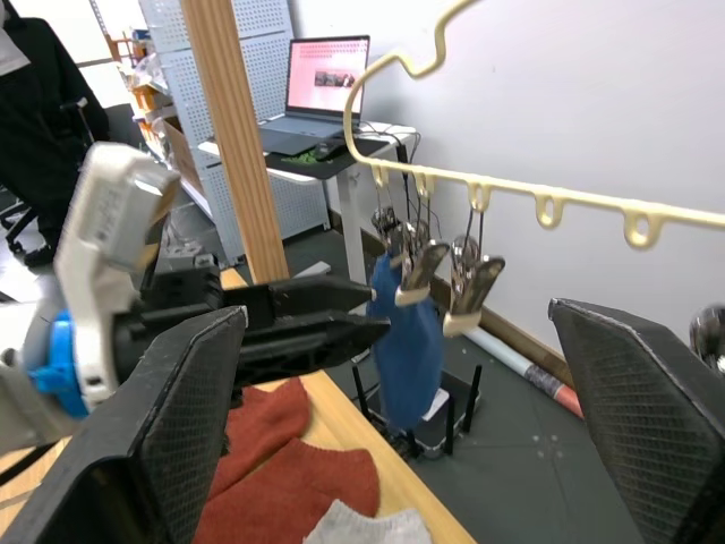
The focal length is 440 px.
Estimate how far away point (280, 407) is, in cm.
40.6
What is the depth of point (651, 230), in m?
0.143
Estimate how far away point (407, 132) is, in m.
1.184
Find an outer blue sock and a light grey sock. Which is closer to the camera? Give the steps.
Outer blue sock: pixel (411, 323), depth ≈ 25.7 cm
Light grey sock: pixel (341, 526), depth ≈ 31.1 cm
Comparison: 25.7 < 31.1
Closer to the camera: outer blue sock
